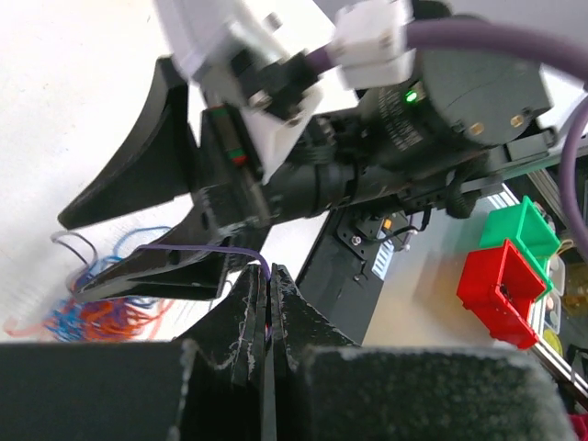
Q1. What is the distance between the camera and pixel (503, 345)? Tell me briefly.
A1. The depth of pixel (503, 345) is 766 mm.

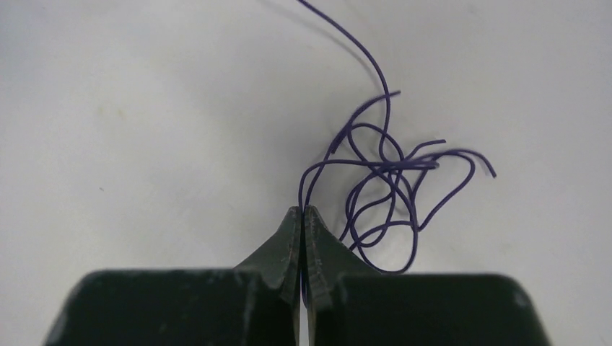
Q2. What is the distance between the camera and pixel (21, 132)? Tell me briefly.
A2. The depth of pixel (21, 132) is 169 mm.

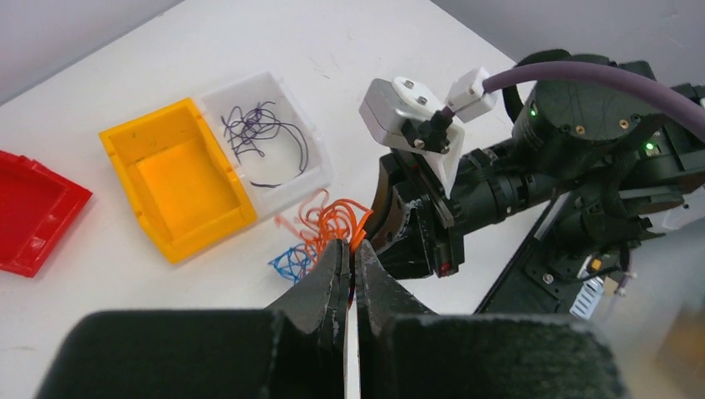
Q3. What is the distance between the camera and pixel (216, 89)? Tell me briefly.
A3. The depth of pixel (216, 89) is 486 mm.

